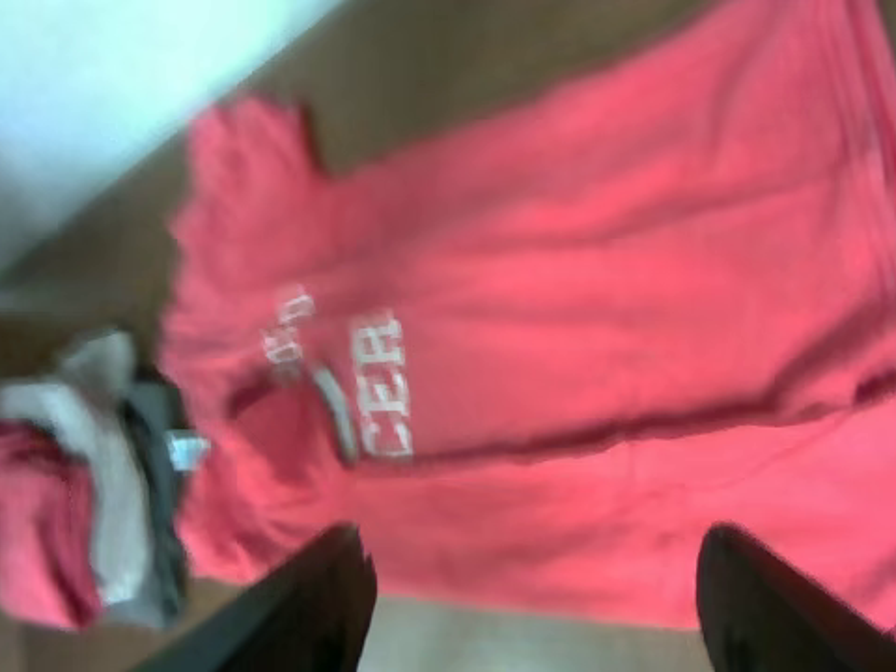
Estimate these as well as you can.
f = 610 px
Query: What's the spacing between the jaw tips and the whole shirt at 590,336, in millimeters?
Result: 311
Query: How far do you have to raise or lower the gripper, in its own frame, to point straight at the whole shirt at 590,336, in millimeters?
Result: 97 down
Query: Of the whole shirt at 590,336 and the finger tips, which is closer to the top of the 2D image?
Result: the whole shirt at 590,336
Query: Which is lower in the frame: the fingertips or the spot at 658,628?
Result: the spot at 658,628
